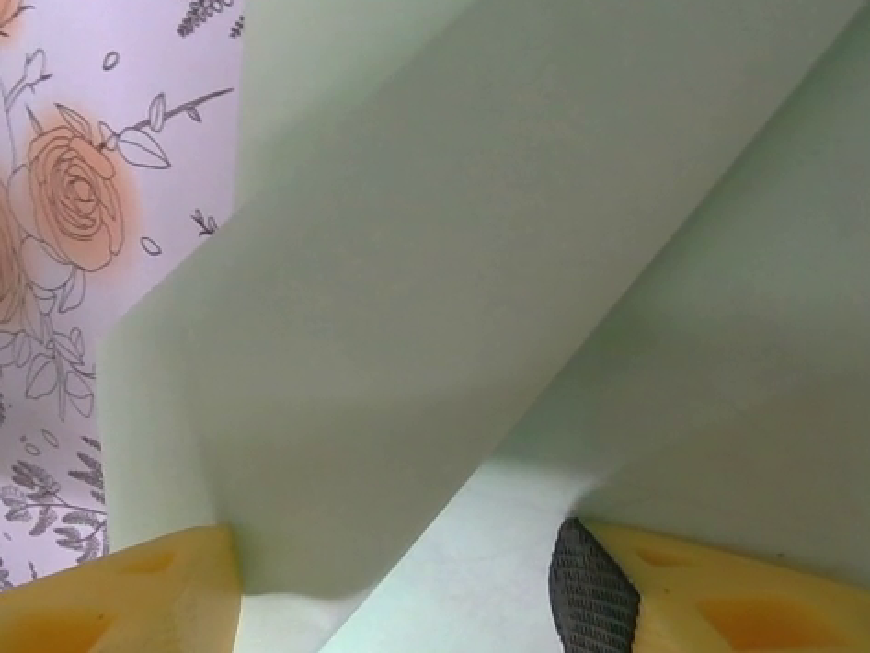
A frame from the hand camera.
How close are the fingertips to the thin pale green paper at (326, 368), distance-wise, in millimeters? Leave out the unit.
28
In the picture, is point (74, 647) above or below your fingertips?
below
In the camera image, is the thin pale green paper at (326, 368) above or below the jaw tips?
above
